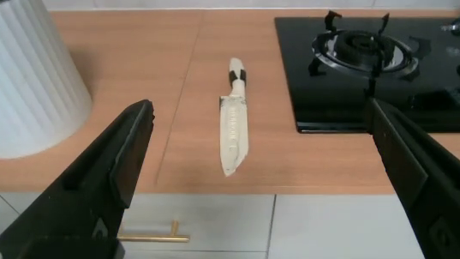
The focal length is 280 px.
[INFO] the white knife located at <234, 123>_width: 4.0 centimetres.
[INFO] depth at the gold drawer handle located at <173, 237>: 43.0 centimetres.
